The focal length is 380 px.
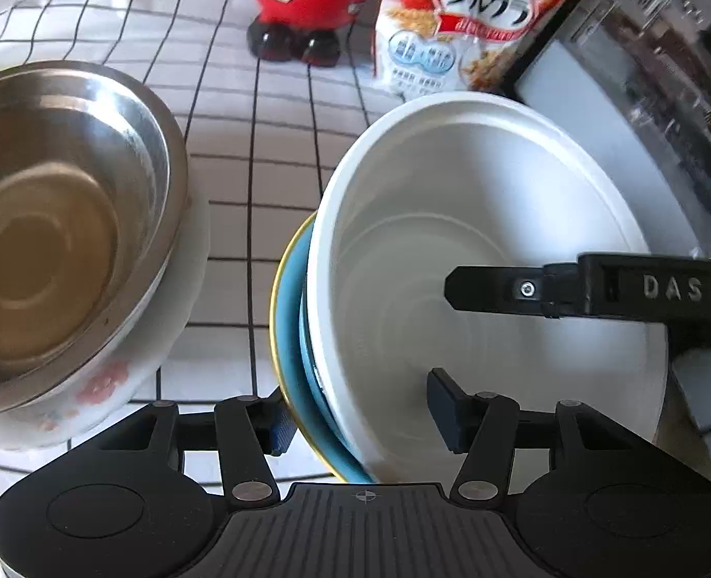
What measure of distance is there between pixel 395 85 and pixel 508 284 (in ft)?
0.858

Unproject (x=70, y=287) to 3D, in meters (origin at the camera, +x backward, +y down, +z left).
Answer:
(-0.140, 0.000, 0.131)

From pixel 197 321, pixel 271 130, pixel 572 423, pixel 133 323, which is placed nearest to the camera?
pixel 572 423

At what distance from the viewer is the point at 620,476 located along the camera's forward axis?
0.054 m

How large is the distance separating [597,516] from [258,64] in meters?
0.362

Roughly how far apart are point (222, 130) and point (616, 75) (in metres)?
0.346

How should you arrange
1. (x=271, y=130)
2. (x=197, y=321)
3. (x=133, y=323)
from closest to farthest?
(x=133, y=323) → (x=197, y=321) → (x=271, y=130)

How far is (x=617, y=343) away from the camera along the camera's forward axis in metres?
0.141

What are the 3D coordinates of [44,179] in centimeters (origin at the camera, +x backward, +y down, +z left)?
(-14.6, -5.7, 16.4)

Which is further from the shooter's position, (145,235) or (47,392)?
(145,235)

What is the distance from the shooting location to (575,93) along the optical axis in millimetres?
300

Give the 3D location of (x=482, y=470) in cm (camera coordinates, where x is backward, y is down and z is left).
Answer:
(-6.5, 3.5, -2.4)

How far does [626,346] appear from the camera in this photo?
138 millimetres

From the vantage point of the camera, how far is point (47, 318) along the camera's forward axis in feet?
0.427

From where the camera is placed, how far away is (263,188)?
230 mm

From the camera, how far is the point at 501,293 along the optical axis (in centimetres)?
13.9

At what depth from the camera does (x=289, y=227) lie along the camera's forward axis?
0.224m

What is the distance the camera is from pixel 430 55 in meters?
0.281

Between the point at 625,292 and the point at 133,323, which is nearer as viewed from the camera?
the point at 625,292

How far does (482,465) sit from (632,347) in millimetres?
119

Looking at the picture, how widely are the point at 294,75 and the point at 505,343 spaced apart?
278mm

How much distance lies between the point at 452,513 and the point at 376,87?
1.183 ft

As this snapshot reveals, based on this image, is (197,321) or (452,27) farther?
(452,27)
